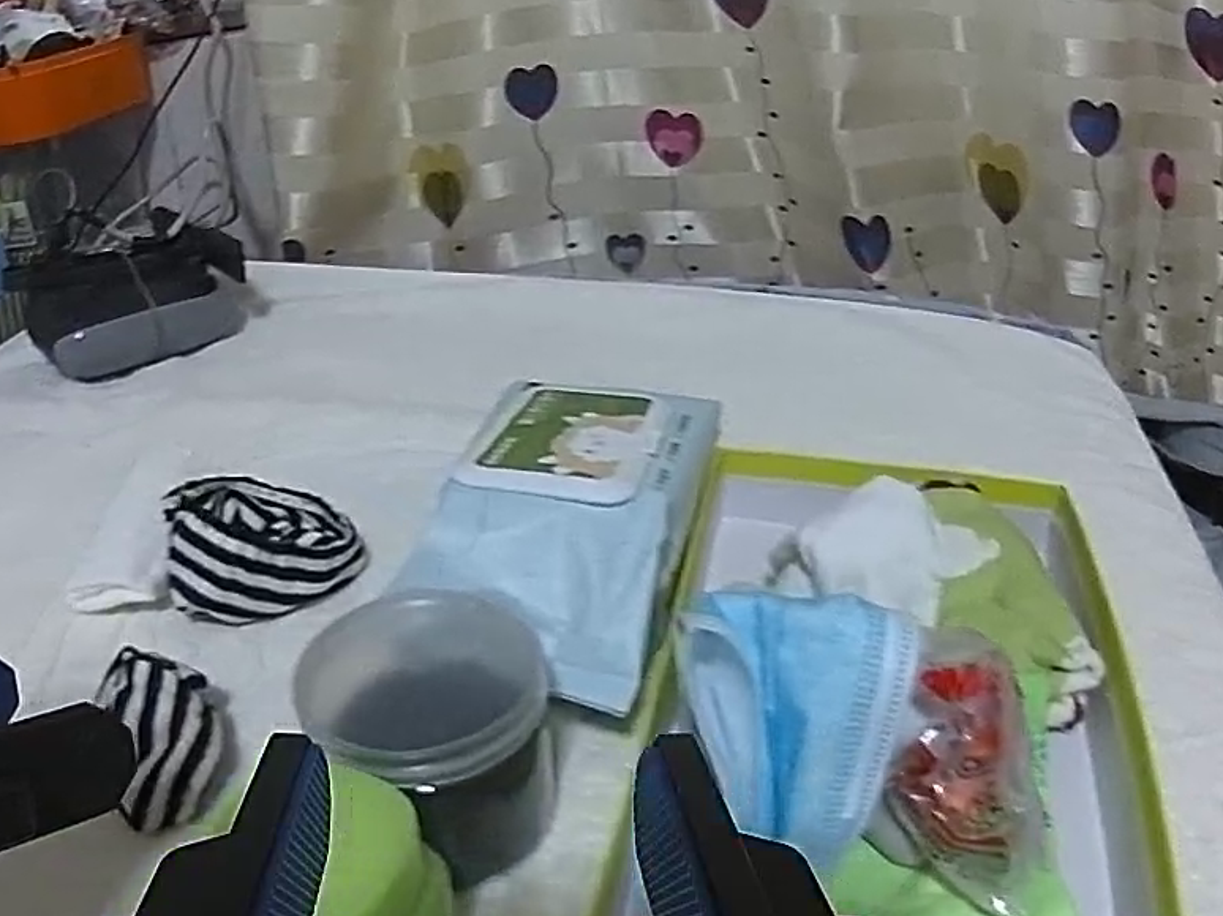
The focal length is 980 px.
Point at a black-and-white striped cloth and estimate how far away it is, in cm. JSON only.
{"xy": [245, 551], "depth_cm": 36.3}
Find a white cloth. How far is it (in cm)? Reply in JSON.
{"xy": [877, 545], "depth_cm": 29.3}
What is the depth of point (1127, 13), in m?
0.55
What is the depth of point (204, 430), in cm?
52.0
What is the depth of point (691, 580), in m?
0.33
